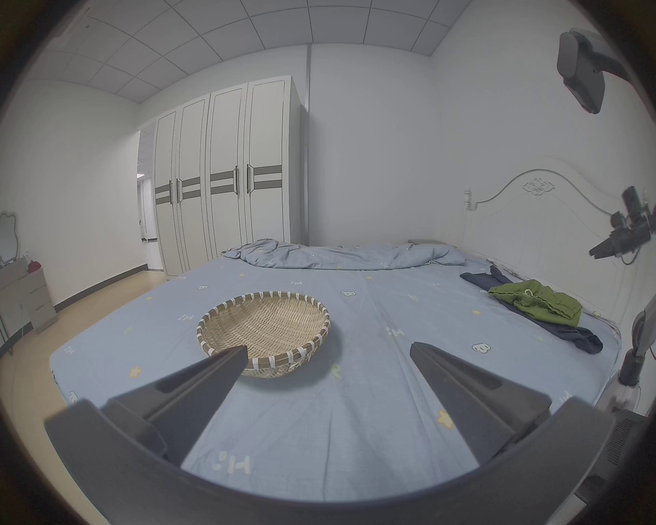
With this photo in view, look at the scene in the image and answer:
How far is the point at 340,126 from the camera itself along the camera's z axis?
1594 millimetres

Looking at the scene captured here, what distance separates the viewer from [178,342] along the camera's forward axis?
1.099 feet

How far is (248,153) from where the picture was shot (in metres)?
1.23

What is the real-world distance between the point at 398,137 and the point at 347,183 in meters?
0.79

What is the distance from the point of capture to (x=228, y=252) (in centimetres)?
115.1

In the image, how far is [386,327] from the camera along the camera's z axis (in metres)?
0.44

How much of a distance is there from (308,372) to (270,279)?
1.702 ft

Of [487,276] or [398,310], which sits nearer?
[398,310]

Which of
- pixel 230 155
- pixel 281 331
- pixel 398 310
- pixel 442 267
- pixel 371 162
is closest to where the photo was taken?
pixel 281 331

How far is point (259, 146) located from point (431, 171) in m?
1.78

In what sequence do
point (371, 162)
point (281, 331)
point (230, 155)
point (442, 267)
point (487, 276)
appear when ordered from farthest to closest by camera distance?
point (371, 162) > point (230, 155) > point (442, 267) > point (487, 276) > point (281, 331)

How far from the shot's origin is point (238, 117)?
3.701 feet

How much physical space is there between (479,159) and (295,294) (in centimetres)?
171.8

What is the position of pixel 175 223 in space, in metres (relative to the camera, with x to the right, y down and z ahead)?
(-1.550, -0.390, 1.400)

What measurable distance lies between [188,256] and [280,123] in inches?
59.88

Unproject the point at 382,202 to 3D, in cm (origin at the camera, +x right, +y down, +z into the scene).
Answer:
(57.4, -65.0, 181.4)

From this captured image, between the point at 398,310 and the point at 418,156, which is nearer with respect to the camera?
the point at 398,310

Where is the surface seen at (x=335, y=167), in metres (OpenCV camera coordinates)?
(0.059, -1.000, 1.728)

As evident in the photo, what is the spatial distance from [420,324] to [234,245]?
154.1 cm

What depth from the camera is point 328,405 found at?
23.7 centimetres

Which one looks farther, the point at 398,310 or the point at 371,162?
the point at 371,162

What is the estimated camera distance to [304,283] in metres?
0.72

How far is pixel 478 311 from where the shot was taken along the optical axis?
474 mm
